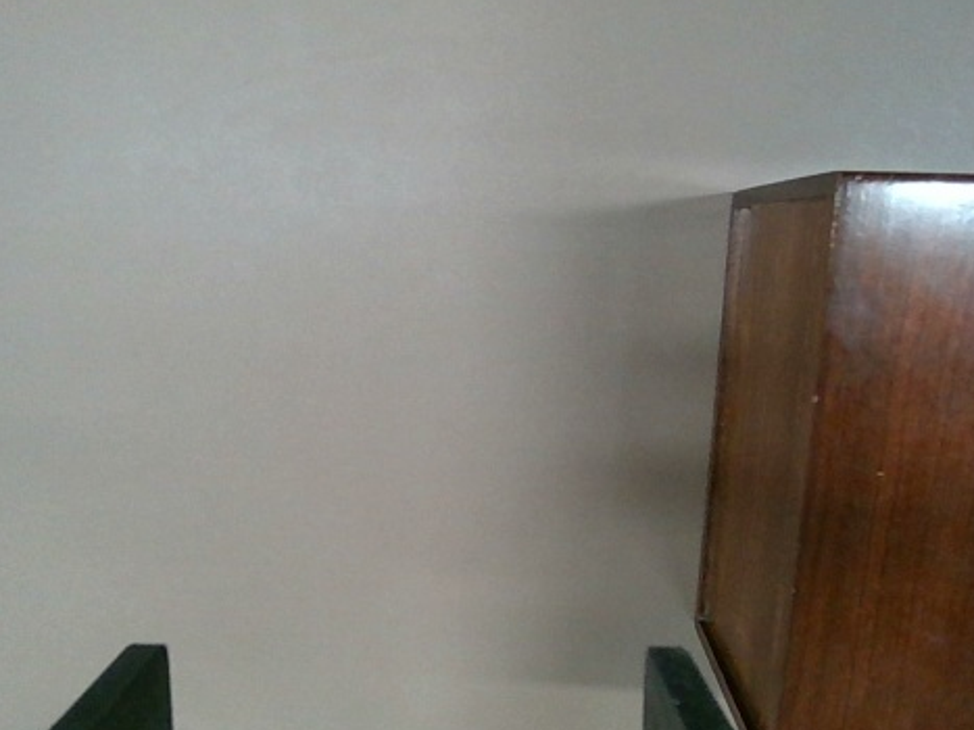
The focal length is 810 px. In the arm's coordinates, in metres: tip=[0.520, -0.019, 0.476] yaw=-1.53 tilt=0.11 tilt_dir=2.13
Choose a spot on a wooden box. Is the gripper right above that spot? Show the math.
Wooden box: pixel (912, 568)
Spot straight below the gripper: (500, 377)
Error right in the image ≈ 0.223 m
Error up in the image ≈ -0.075 m
Image right, in the arm's axes = (cos(yaw), sin(yaw)) = (cos(-1.53), sin(-1.53)) = (0.041, -0.999)
Image up, in the arm's axes = (-sin(yaw), cos(yaw)) = (0.999, 0.041)
Move = error right × image right + error up × image up = 0.223 × (0.041, -0.999) + (-0.075) × (0.999, 0.041) = (-0.066, -0.226) m
Target = tip + move = (0.520, -0.019) + (-0.066, -0.226) = (0.454, -0.245) m
Distance to move = √((-0.066)² + (-0.226)²) = 0.235 m
Lined up (within 0.02 m)? 0.235 ≥ 0.02, so no
